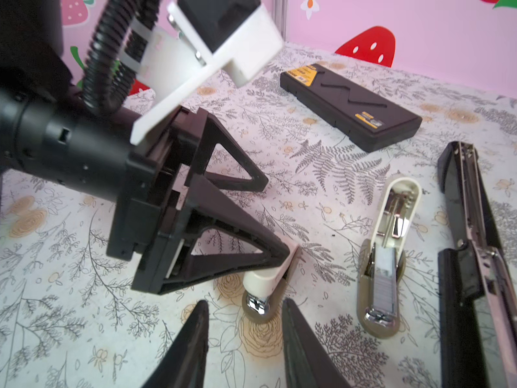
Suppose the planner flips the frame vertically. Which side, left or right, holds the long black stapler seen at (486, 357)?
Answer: right
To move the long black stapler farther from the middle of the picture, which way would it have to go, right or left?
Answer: right
